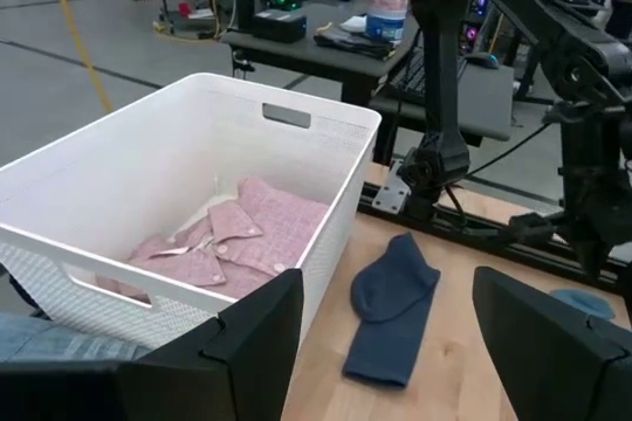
What two moves in the plane at right angles to the fingers would put the TCP in line with the grey-blue cloth located at (13,338)? No need to be exact. Answer in a sentence.
Answer: Shift 30 cm left and 16 cm down.
Depth reading at the grey-blue cloth located at (13,338)? No need to be exact. Tell me briefly.
Answer: Estimated at 32 cm.
